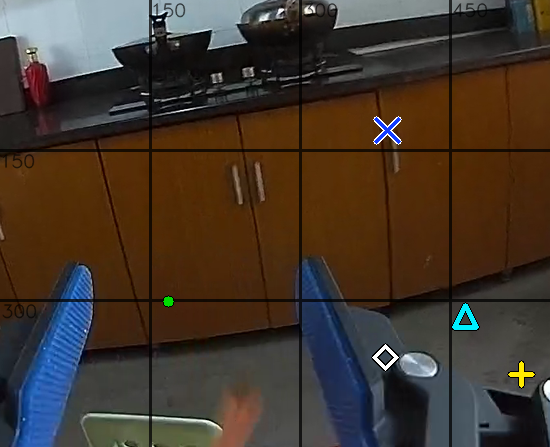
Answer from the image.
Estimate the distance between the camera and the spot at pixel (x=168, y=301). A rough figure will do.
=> 148 centimetres
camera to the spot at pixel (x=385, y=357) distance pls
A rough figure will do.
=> 9 centimetres
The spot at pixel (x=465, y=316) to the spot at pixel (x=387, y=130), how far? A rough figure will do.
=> 64 centimetres
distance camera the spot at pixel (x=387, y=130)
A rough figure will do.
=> 134 centimetres
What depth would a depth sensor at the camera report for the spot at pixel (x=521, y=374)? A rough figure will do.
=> 121 centimetres
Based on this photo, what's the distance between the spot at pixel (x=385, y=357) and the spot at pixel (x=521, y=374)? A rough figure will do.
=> 135 centimetres
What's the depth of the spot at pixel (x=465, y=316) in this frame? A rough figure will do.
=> 149 centimetres
